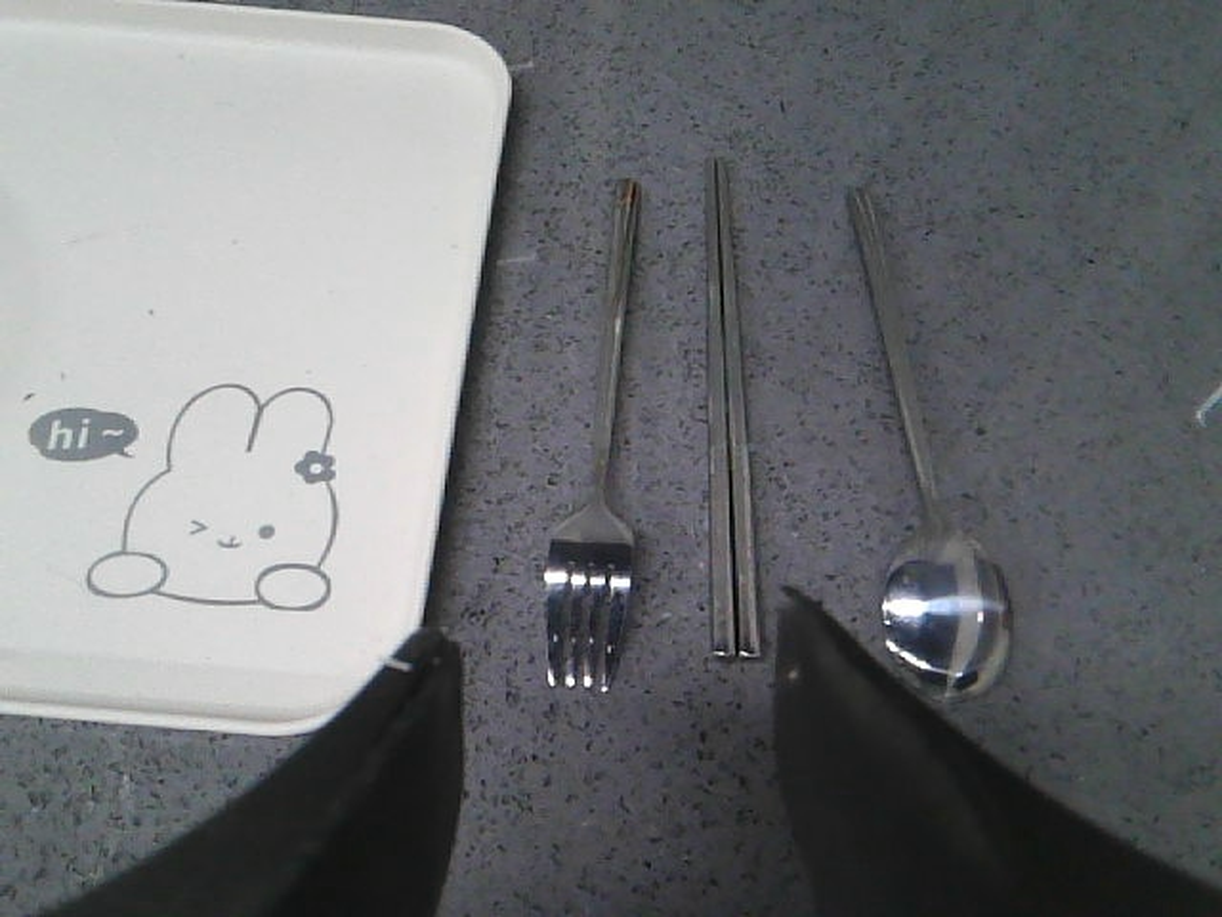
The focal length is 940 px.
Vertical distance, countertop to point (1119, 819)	0 millimetres
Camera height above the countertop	261 millimetres
